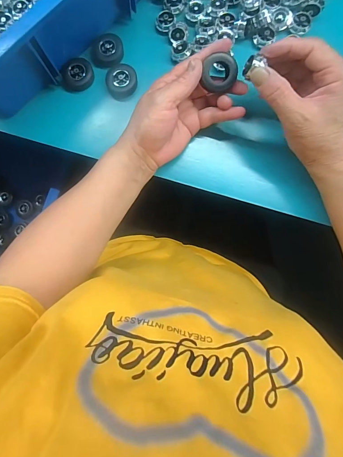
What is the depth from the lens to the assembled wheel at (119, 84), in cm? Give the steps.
Edges: (121, 63), (121, 100)
Physical size parallel to the image plane ≈ 4.5 cm
Size in pixels = 100 - 63 = 37 px
Focal length ≈ 300 px
Depth = focal length * physical size / size in pixels = 300 * 4.5 / 37 = 36.5 cm
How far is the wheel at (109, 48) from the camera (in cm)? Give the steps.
Edges: (107, 33), (107, 68)
Physical size parallel to the image plane ≈ 4.3 cm
Size in pixels = 68 - 33 = 35 px
Depth = focal length * physical size / size in pixels = 300 * 4.3 / 35 = 36.9 cm
